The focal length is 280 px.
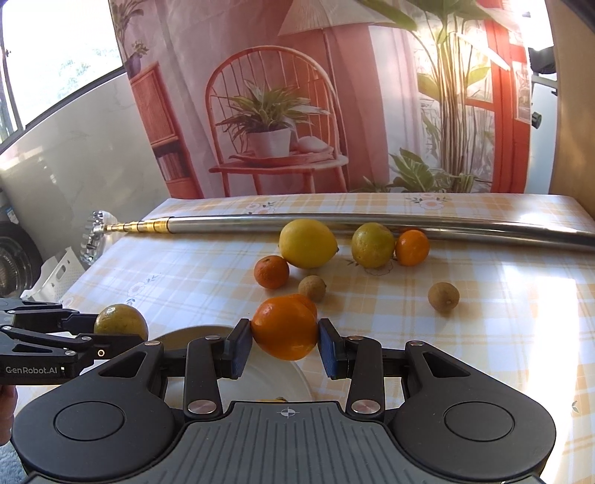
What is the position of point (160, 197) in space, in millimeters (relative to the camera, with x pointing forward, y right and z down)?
(1307, -642, -328)

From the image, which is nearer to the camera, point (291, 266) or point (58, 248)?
point (291, 266)

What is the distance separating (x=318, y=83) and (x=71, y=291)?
0.72 meters

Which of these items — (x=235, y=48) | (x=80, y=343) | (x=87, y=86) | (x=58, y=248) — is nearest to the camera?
(x=80, y=343)

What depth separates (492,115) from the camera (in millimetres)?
452

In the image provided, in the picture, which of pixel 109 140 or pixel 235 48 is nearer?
pixel 235 48

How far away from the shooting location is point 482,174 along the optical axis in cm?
54.9

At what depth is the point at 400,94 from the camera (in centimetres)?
54.0

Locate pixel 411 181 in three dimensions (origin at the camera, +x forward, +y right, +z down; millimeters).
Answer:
(672, 334, -213)

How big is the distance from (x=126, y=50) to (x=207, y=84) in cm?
44.2

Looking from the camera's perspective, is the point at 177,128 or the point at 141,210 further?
the point at 141,210

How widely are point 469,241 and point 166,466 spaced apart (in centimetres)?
34.3

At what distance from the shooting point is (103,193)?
1.17 m

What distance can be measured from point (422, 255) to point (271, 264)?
0.524 ft

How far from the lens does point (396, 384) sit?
0.18 meters

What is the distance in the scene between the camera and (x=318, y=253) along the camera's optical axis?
292 millimetres

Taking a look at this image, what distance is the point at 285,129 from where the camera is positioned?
28.54 inches

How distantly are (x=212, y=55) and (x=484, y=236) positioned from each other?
0.81m

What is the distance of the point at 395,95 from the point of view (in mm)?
546

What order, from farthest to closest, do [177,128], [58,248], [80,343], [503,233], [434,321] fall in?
[58,248] > [177,128] > [503,233] > [434,321] > [80,343]

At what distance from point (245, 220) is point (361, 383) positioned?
0.35 metres

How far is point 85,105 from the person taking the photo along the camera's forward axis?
920mm

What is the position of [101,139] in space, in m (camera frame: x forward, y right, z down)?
(1.046, -0.893, -0.589)
